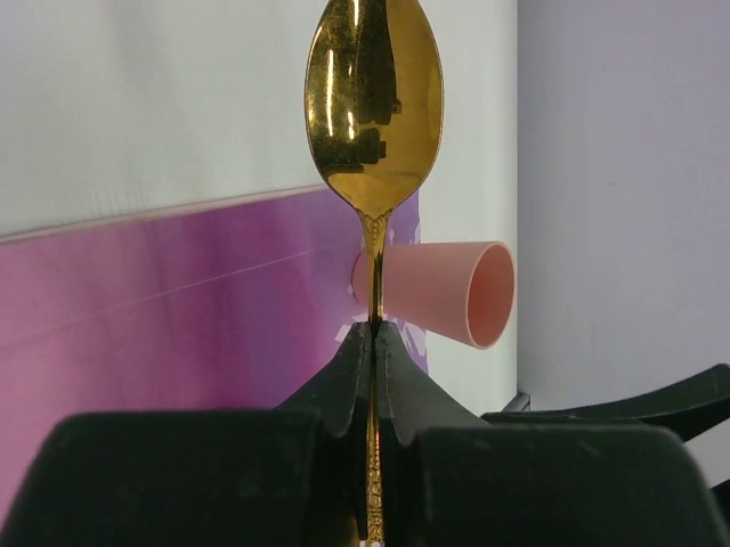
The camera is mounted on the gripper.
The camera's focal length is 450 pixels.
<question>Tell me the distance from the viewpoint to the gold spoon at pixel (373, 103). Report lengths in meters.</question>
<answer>0.127 m.</answer>
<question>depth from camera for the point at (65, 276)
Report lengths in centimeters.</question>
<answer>23.8 cm.</answer>
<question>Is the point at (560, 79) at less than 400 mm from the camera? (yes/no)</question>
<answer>No.</answer>
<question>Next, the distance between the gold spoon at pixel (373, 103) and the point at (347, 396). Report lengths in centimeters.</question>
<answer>8.4 cm.</answer>
